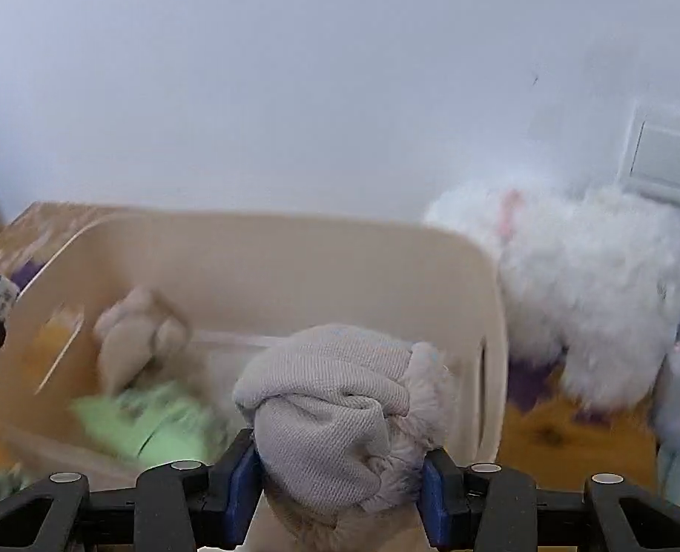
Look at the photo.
Prompt: What's the distance from my viewpoint to the point @ <150, 427>? Use cm.
Response: 29.7

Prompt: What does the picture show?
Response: A gripper holds a bundled beige fabric item over a cream bin on a brown surface, with a fluffy white object beside it.

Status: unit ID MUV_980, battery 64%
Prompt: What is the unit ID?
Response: MUV_980

Prompt: Work out how far the point at <626, 92> is from the camera's viewpoint. Use cm.
Response: 40.6

Prompt: Tell me the distance from the viewpoint to the point at <549, 9>. Use cm.
Response: 38.6

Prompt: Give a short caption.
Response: Gripper with fabric bundle over a bin

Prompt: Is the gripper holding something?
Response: Yes, it is.

Prompt: From where this photo was taken, how far away is the point at <515, 179>? Use cm.
Response: 48.8

